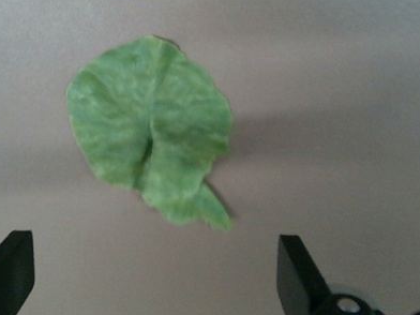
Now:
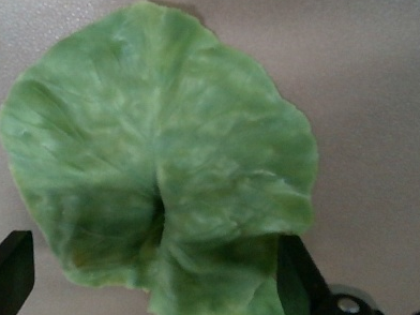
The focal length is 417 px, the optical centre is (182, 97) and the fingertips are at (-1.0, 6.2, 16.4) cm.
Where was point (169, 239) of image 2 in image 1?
[153, 156]
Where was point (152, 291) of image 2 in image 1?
[142, 185]
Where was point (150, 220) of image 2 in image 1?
[144, 147]
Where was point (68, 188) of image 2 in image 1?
[101, 128]
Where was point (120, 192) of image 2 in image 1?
[130, 132]
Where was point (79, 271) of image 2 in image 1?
[105, 172]
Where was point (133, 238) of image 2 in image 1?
[134, 158]
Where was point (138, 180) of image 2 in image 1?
[140, 126]
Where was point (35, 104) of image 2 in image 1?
[89, 83]
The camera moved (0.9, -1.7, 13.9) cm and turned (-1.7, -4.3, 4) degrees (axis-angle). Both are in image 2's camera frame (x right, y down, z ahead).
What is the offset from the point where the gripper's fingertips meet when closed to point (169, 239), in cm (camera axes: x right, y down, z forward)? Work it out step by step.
Same point in image 1: (153, 156)
Lens distortion: small
Corrected for the turn = (153, 156) rotated by (1.7, 4.3, -4) degrees = (188, 144)
Disparity in y = 144 − 239 = -95 px
Pixels from centre = 144 − 97 = 47 px
Depth = (focal length × move down − pixels from centre × move ahead) ÷ disparity = (417 × (-1.7) − 47 × 13.9) ÷ (-95) = (-708.9 − 653.3) ÷ (-95) = -1362.2 ÷ (-95) = 14.3 cm
Right of the camera = (x − centre x) × depth ÷ focal length = (169 − 182) × 14.3 ÷ 417 = -0.4 cm
Down from the camera = (y − centre y) × depth ÷ focal length = (239 − 97) × 14.3 ÷ 417 = 4.9 cm
From the fingertips = (right, down, depth) − fingertips = (-0.4, 4.9, 14.3) − (-1.0, 6.2, 16.4) = (0.6, -1.3, -2.1) cm
Between the fingers? maybe
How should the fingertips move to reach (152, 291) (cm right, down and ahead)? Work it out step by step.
Same point in image 1: (142, 185)
Lens distortion: small
Corrected for the turn = (142, 185) rotated by (1.7, 4.3, -4) degrees = (179, 173)
Disparity in y = 173 − 291 = -118 px
Pixels from centre = 173 − 97 = 76 px
Depth = (focal length × move down − pixels from centre × move ahead) ÷ disparity = (417 × (-1.7) − 76 × 13.9) ÷ (-118) = (-708.9 − 1056.4) ÷ (-118) = -1765.3 ÷ (-118) = 15.0 cm
Right of the camera = (x − centre x) × depth ÷ focal length = (152 − 182) × 15.0 ÷ 417 = -1.1 cm
Down from the camera = (y − centre y) × depth ÷ focal length = (291 − 97) × 15.0 ÷ 417 = 7.0 cm
From the fingertips = (right, down, depth) − fingertips = (-1.1, 7.0, 15.0) − (-1.0, 6.2, 16.4) = (-0.1, 0.8, -1.4) cm
Between the fingers? yes
